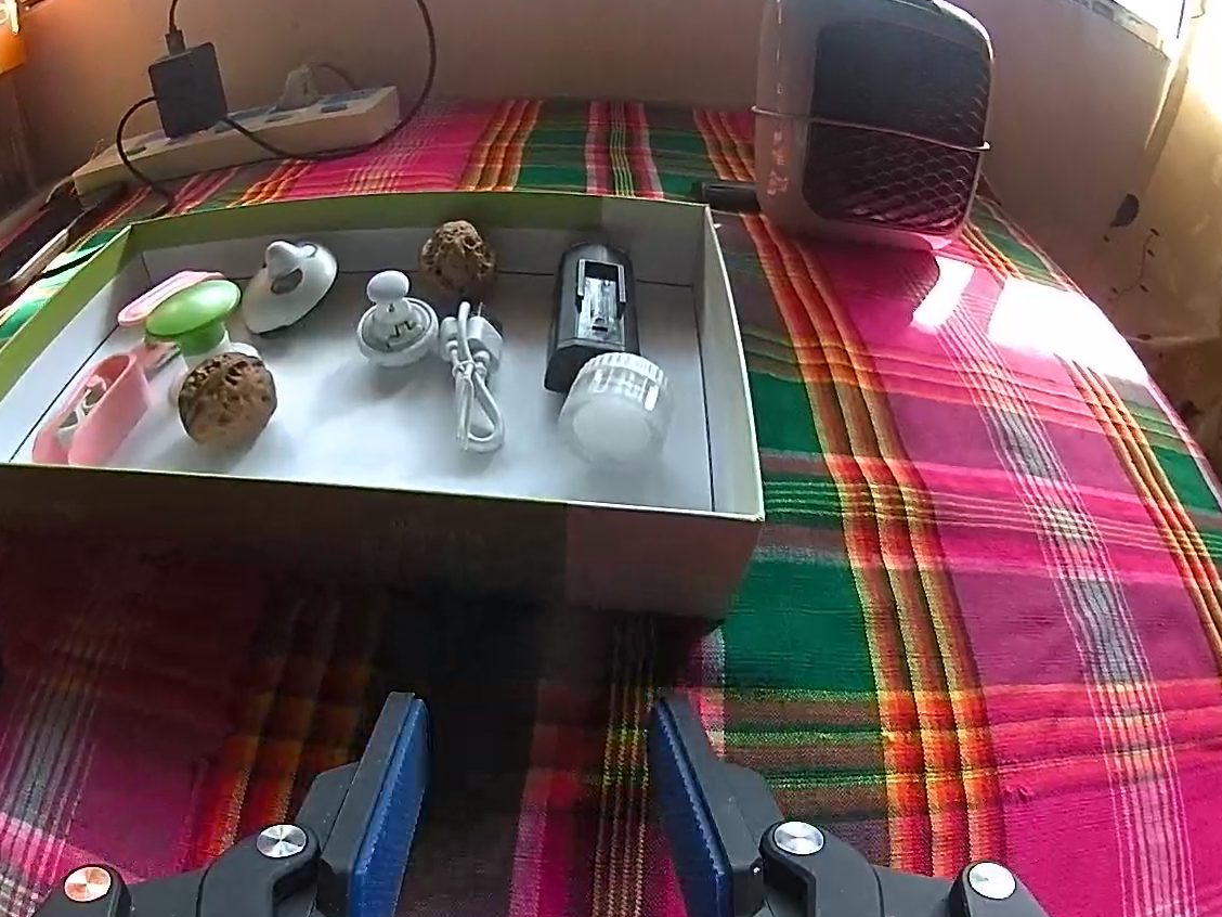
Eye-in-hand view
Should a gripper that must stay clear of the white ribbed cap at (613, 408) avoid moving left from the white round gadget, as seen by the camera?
no

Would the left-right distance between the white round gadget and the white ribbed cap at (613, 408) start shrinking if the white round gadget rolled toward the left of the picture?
no

